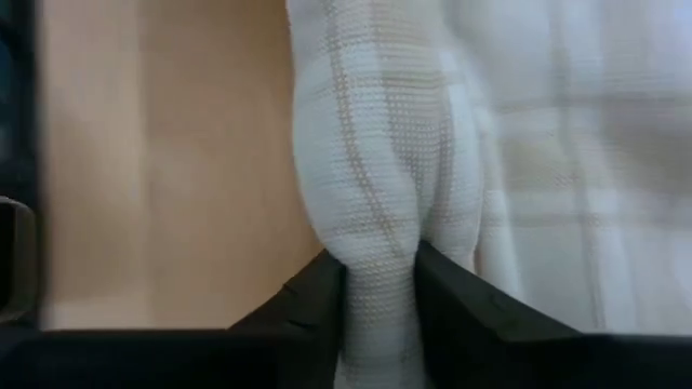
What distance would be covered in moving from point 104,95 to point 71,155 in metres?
0.025

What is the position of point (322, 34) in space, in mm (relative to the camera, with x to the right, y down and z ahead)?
(-7, -45, 97)

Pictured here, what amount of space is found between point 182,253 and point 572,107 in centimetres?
14.5

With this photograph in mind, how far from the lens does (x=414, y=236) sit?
94 millimetres

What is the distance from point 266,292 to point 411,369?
0.054m

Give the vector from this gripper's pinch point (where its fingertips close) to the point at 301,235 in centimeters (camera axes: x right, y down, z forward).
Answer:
(-2.6, -0.5, 0.9)

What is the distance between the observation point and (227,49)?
4.82 inches

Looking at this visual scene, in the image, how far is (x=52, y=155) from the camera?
0.414ft

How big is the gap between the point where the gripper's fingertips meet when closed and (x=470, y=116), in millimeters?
56

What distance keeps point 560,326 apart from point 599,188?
3.14 inches

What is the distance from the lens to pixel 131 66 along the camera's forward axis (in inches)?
4.91

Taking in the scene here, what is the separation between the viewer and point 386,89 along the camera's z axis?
9.7 centimetres

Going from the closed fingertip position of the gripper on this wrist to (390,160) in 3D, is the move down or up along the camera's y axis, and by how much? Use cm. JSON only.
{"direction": "up", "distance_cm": 2.8}

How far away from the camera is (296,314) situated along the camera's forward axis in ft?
0.206

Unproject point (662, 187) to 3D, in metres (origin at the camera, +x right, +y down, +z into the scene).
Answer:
(0.104, -0.003, 0.115)

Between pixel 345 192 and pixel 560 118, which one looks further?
pixel 560 118

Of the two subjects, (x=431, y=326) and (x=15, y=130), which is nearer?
(x=431, y=326)

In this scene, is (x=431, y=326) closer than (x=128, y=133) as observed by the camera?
Yes

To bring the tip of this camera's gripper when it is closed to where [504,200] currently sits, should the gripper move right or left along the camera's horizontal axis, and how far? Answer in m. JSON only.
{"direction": "right", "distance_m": 0.044}

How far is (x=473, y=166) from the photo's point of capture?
112 mm

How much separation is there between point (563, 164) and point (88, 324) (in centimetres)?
17.7

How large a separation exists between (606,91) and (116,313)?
0.185m

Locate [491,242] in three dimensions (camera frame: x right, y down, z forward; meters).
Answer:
(0.049, 0.016, 0.118)

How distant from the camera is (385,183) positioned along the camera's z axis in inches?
3.64

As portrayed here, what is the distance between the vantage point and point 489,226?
0.390 feet
